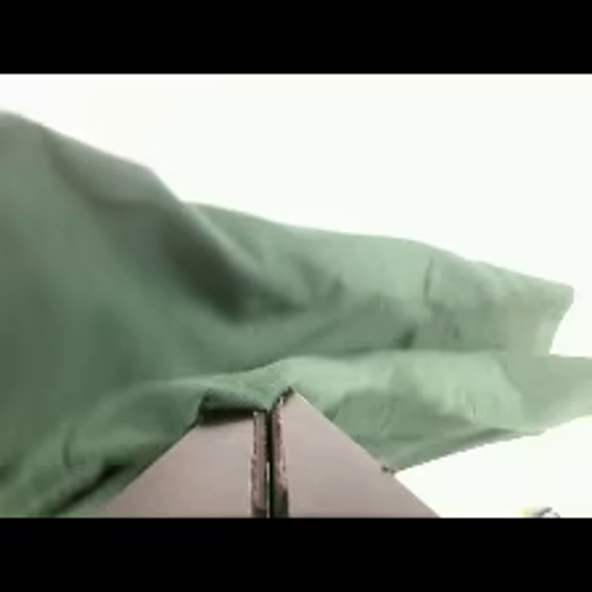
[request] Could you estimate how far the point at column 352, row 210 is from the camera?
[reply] The camera depth at the point at column 352, row 210 is 36.9 cm.
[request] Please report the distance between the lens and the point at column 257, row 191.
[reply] The picture puts the point at column 257, row 191 at a depth of 31.1 cm.
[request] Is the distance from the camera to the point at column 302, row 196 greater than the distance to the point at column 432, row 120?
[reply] no
